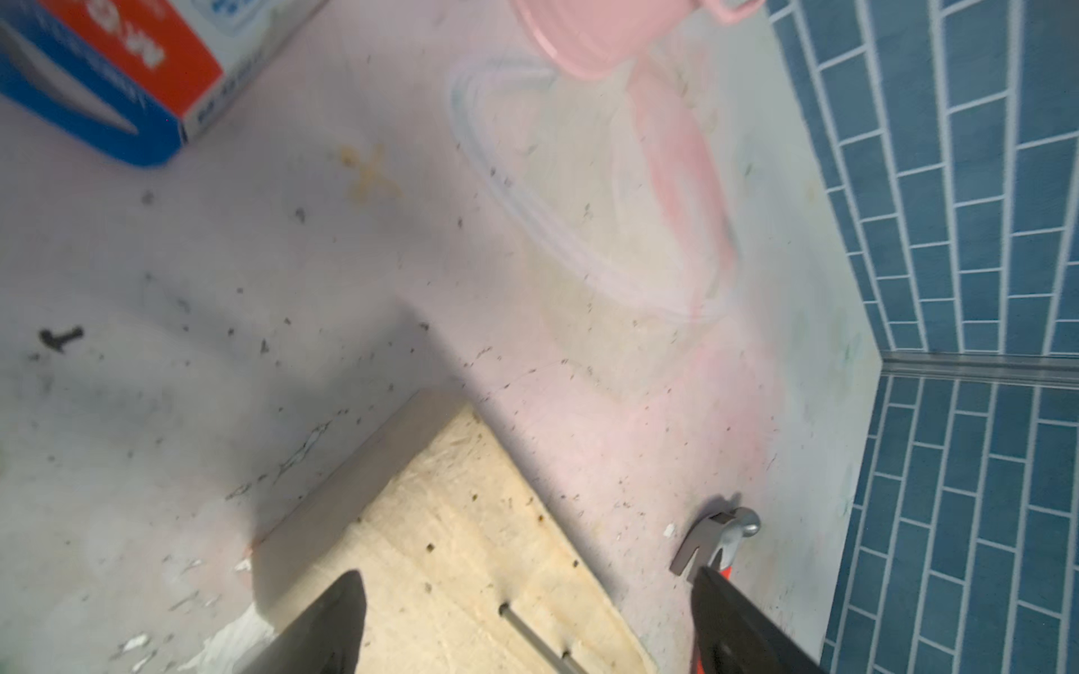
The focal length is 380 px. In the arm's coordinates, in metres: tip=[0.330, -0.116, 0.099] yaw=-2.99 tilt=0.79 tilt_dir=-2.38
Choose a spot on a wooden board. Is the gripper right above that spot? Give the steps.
Wooden board: at (458, 543)
Where the gripper would land: (449, 517)
Error right in the picture ≈ 0.004 m
Error up in the picture ≈ -0.010 m
Picture right, in the arm's axes = (cos(yaw), sin(yaw)) = (cos(-2.99), sin(-2.99)) = (-0.989, -0.151)
Picture up, in the arm's axes = (-sin(yaw), cos(yaw)) = (0.151, -0.989)
Move = error right × picture right + error up × picture up = 0.004 × (-0.989, -0.151) + (-0.010) × (0.151, -0.989) = (-0.005, 0.009) m
New position = tip + move = (0.330, -0.116) + (-0.005, 0.009) = (0.325, -0.107) m
Length of the move = √((-0.005)² + 0.009²) = 0.010 m
Lined up (within 0.02 m)? 0.010 < 0.02, so yes
